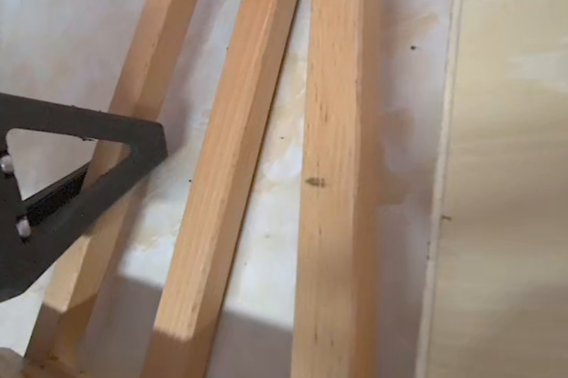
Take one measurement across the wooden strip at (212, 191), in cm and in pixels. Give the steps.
Real span ≈ 2.2 cm
Opposite edges: (190, 186), (247, 200)
Span in pixels = √((247 − 190)² + (200 − 186)²) = 59 px
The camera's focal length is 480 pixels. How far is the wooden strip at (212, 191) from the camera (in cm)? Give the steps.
Depth = focal length × real span ÷ span in pixels = 480 × 2.2 ÷ 59 = 17.9 cm
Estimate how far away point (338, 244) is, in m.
0.125
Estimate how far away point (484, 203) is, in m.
0.130
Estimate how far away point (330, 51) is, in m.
0.141
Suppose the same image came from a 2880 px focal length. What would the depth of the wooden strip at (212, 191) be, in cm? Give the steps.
Depth = focal length × real span ÷ span in pixels = 2880 × 2.2 ÷ 59 = 107.4 cm
